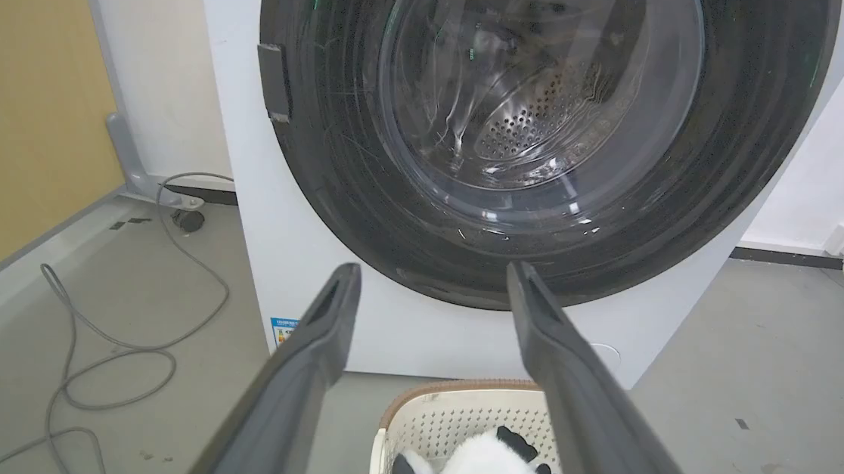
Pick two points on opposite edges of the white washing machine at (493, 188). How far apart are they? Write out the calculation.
Actual span: about 56.3 cm
Edges: (236, 188), (769, 188)
Apparent span = 769 - 236 = 533 px
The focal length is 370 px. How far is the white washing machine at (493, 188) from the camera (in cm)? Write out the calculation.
Distance from the camera = focal length * actual span / apparent span = 370 * 56.3 / 533 = 39.1 cm
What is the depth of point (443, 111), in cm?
40.8
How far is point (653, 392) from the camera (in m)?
0.683
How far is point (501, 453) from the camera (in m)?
0.433
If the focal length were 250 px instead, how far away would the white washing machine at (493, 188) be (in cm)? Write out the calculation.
Distance from the camera = focal length * actual span / apparent span = 250 * 56.3 / 533 = 26.4 cm
